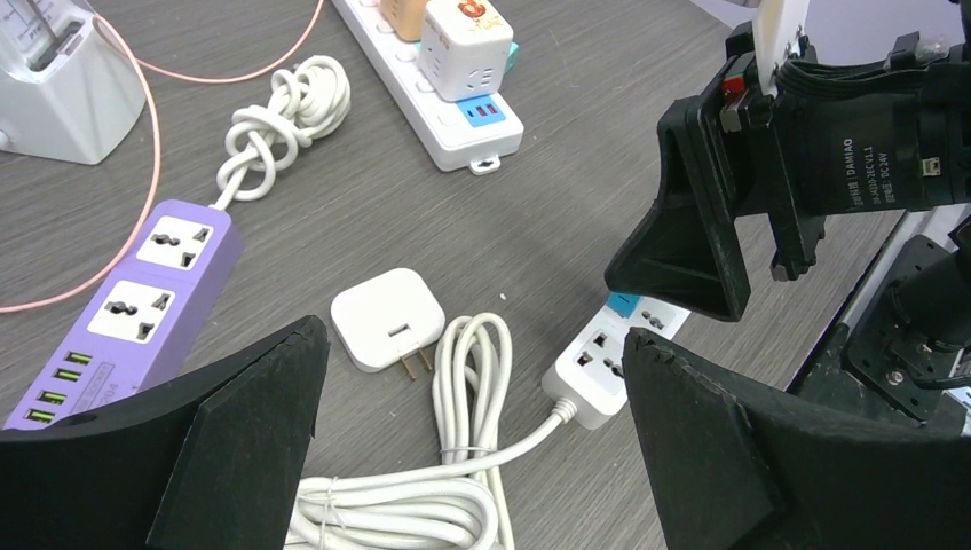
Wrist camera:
From the camera's view, is the gripper positioned to the right of the purple power strip?
Yes
Based on the image, should the gripper go right or left to steer clear of the white adapter plug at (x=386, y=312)?
Right
Does 0.03 m of forward motion overshoot the purple power strip, in terms of where the gripper's fingertips end up?
No
